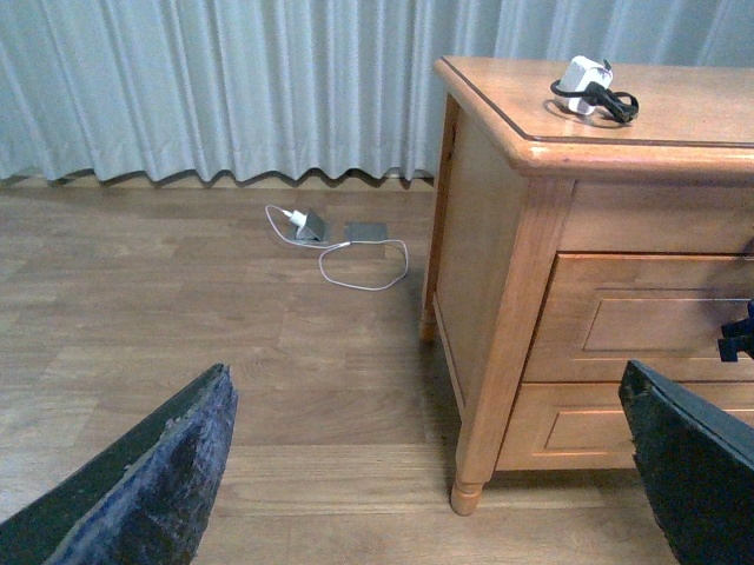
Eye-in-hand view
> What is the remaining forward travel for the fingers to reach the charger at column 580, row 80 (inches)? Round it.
13 inches.
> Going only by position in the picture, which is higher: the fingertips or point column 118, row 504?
The fingertips.
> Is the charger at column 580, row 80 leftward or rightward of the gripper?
Right.
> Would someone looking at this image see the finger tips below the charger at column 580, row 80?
Yes.
